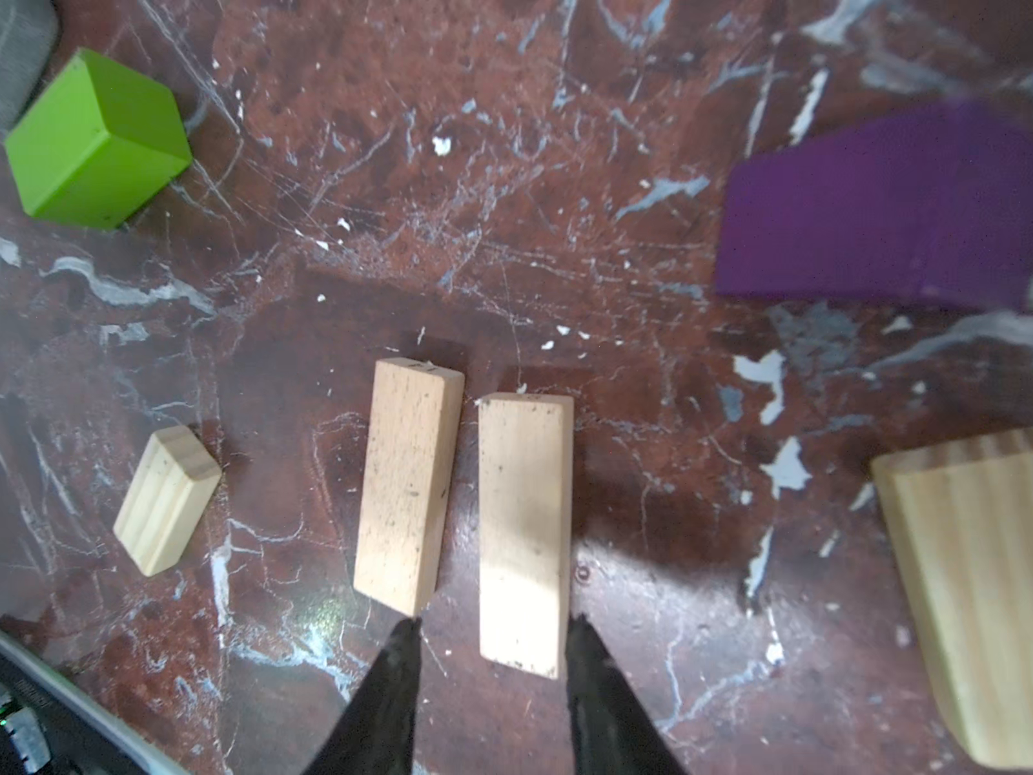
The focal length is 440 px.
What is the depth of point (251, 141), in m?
0.161
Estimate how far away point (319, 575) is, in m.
0.175
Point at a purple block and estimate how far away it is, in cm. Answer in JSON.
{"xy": [897, 211], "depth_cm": 7.5}
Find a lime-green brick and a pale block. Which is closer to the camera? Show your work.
Lime-green brick: pixel (97, 146), depth ≈ 15.0 cm
Pale block: pixel (523, 423), depth ≈ 11.9 cm
Comparison: 11.9 < 15.0
Closer to the camera: pale block
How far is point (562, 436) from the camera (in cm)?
11.6
